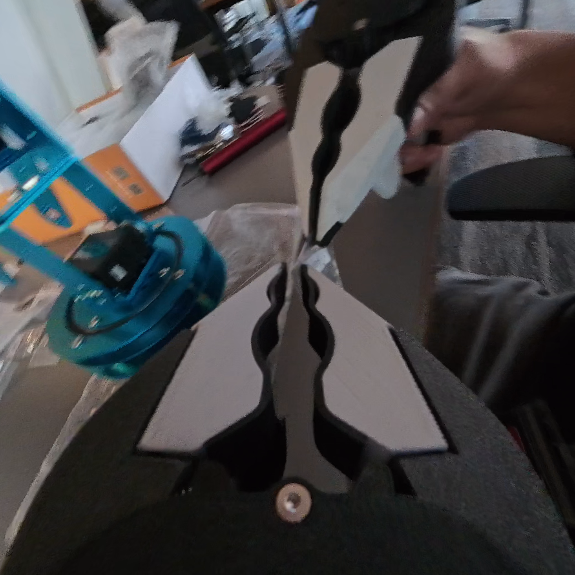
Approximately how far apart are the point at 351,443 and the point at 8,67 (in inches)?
29.36

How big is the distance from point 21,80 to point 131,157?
0.35 m

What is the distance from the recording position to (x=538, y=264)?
0.98 metres

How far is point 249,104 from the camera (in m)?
0.48

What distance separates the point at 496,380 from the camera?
0.28 meters

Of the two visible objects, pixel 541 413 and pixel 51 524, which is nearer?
pixel 51 524

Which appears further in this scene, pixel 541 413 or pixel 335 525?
pixel 541 413

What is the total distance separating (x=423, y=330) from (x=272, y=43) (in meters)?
4.56

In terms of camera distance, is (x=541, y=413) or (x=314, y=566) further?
(x=541, y=413)

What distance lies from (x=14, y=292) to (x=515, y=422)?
588 millimetres

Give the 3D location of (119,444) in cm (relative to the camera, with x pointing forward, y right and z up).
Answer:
(6.4, -3.4, -3.2)

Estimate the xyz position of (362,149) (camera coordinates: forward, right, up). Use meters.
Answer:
(0.144, 0.034, 0.062)

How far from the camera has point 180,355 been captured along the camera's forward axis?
0.282 ft

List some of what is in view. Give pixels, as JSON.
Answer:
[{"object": "small clear packet", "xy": [315, 257]}]

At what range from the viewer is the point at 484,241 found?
3.641 feet

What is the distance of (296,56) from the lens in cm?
19.0

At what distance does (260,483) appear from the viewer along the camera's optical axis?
0.17 m

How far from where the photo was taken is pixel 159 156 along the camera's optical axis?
0.45 m
